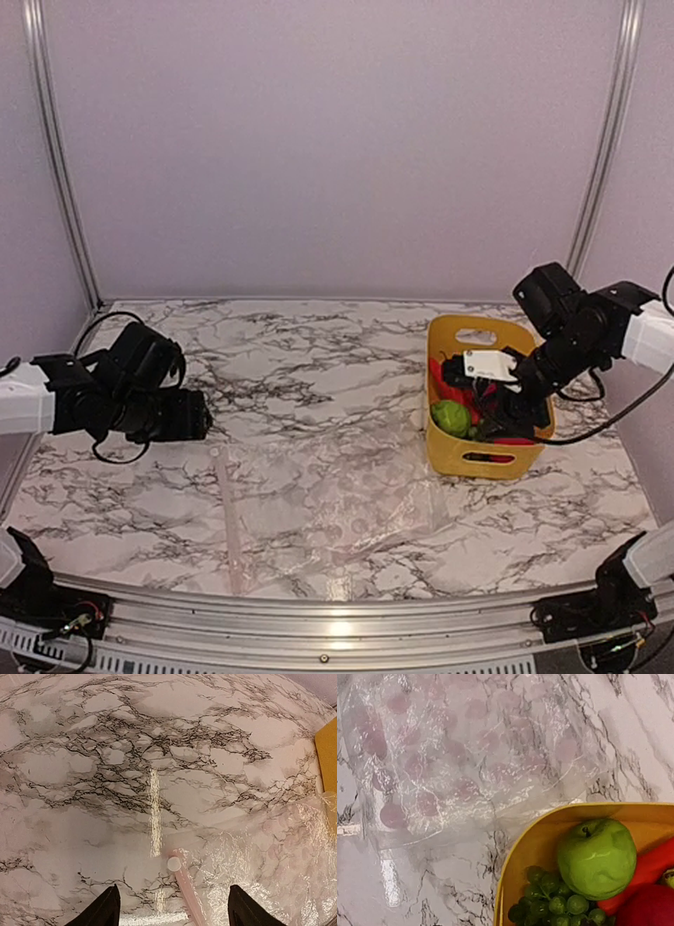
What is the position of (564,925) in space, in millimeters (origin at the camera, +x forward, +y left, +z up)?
(207, -55, -117)

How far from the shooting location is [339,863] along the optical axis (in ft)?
0.753

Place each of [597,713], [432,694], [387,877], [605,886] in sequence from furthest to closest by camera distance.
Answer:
1. [597,713]
2. [432,694]
3. [387,877]
4. [605,886]

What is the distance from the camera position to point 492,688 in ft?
0.884

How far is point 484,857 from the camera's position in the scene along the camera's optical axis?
0.823ft

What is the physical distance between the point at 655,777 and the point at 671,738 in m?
0.075

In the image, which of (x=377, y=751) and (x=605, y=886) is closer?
(x=605, y=886)

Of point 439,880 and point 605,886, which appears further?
point 439,880

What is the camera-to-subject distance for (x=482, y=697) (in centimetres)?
26.7

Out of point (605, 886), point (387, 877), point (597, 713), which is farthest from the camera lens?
point (597, 713)

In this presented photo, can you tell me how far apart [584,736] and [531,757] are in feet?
0.234

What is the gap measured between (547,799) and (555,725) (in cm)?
8.6

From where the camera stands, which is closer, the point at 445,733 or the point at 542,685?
the point at 445,733

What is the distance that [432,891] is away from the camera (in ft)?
0.790

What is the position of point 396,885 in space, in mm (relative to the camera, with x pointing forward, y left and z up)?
(236, 116, -90)

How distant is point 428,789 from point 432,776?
1.4 centimetres

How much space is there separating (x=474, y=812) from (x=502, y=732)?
0.092 meters

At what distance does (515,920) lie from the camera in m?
0.238

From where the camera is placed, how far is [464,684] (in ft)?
0.873

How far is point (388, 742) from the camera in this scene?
0.249 metres

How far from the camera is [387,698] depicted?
253mm

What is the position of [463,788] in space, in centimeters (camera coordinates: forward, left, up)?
(25.5, 4.3, 1.2)

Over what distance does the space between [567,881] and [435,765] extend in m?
0.174
